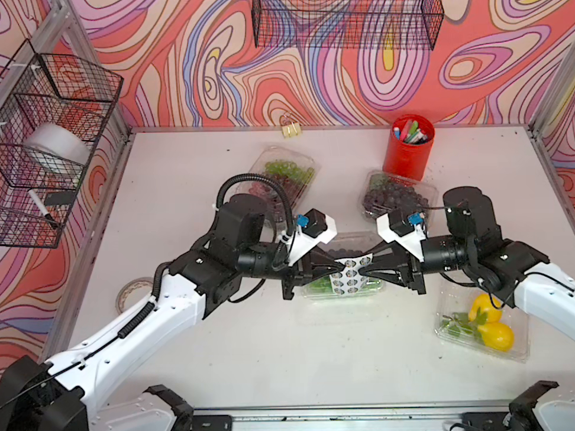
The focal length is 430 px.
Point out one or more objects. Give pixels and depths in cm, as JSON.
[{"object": "red pen cup", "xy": [410, 141], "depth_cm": 105.9}]
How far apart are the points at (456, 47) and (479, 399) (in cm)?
77.5
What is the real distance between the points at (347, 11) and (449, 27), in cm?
24.7
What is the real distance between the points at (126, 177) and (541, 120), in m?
1.146
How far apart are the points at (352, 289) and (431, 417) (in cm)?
27.3
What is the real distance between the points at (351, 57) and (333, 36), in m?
0.074
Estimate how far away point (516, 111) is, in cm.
123.8
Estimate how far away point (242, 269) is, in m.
0.618
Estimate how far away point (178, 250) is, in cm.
62.0
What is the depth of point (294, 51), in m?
1.084
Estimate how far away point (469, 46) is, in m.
1.065
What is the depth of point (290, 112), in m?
1.222
